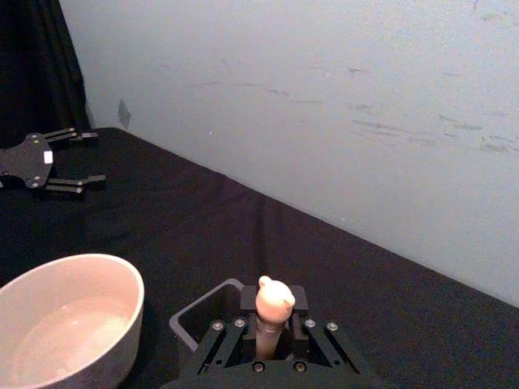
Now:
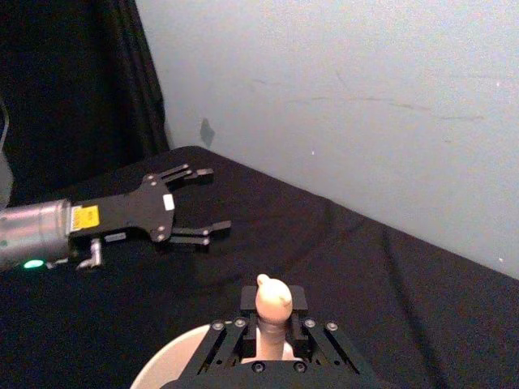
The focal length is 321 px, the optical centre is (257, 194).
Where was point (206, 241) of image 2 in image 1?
[79, 190]
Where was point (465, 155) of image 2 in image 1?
[313, 132]
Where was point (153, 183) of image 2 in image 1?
[36, 141]
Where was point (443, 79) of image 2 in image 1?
[294, 69]
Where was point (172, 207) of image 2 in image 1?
[50, 161]
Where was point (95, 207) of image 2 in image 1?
out of view
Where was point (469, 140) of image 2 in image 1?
[315, 120]
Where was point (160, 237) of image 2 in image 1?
[34, 185]
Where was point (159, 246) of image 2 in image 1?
[34, 193]
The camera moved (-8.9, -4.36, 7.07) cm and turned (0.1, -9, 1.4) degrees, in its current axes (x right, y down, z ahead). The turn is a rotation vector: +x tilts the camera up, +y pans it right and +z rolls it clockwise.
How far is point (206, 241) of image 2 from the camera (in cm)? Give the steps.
In image 1: (79, 190)
Lens distortion: small
Without the rotation = (79, 190) rotated by (-0.1, 9, -1.4) degrees = (140, 194)
Shift in x = 140 - 206 = -66 px
Pixels from centre = 140 - 257 = -117 px
Depth = (focal length * move right - pixels from centre * move ahead) / shift = (321 * (-8.9) - (-117) * 7.07) / (-66) = (-2856.9 - (-827.19)) / (-66) = -2029.71 / (-66) = 30.8 cm
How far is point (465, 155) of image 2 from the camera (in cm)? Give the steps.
In image 1: (313, 132)
Lens distortion: small
Without the rotation = (313, 132) rotated by (-0.1, 9, -1.4) degrees = (365, 128)
Shift in x = 365 - 465 = -100 px
Pixels from centre = 365 - 257 = 108 px
Depth = (focal length * move right - pixels from centre * move ahead) / shift = (321 * (-8.9) - 108 * 7.07) / (-100) = (-2856.9 - 763.56) / (-100) = -3620.46 / (-100) = 36.2 cm
